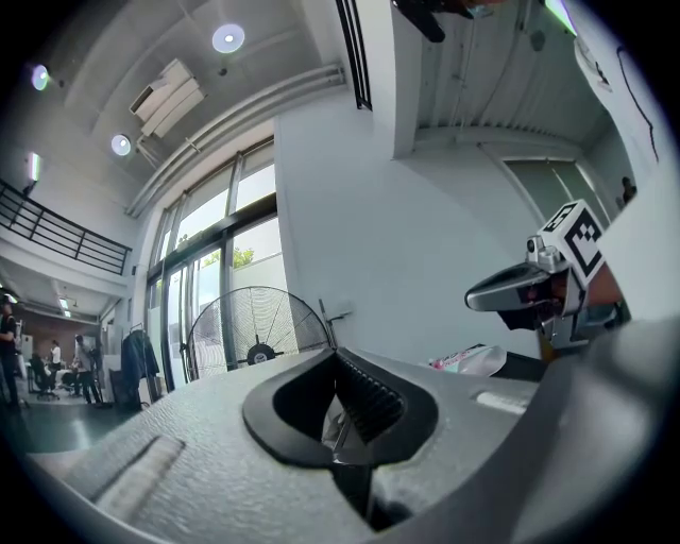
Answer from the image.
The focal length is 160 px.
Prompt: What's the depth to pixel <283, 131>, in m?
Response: 1.95 m

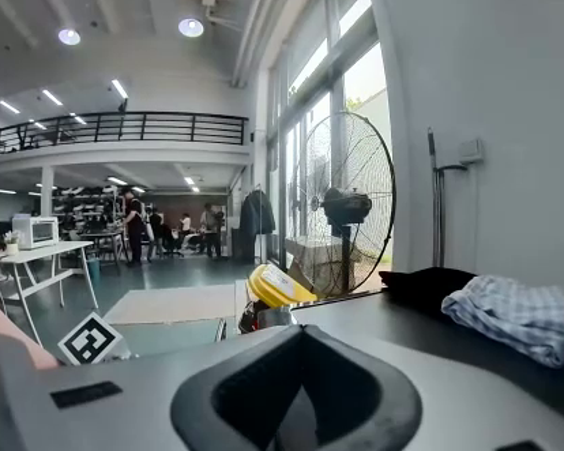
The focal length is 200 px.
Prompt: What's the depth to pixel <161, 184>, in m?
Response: 5.99 m

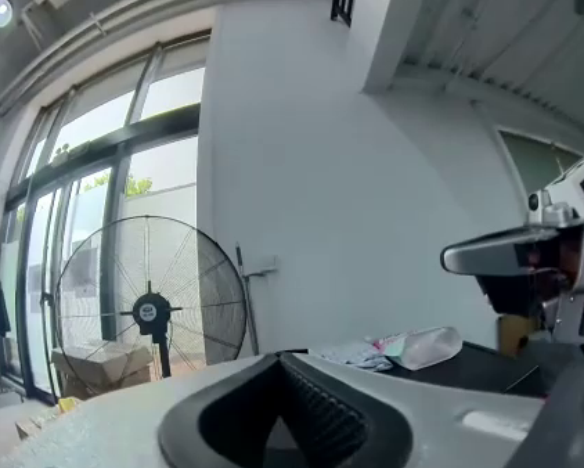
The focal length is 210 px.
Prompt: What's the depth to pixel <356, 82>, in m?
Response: 1.43 m

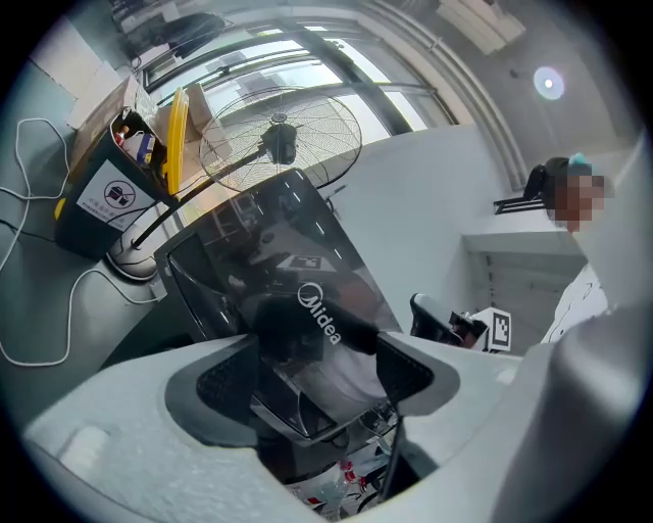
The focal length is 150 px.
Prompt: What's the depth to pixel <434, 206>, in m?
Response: 1.25 m

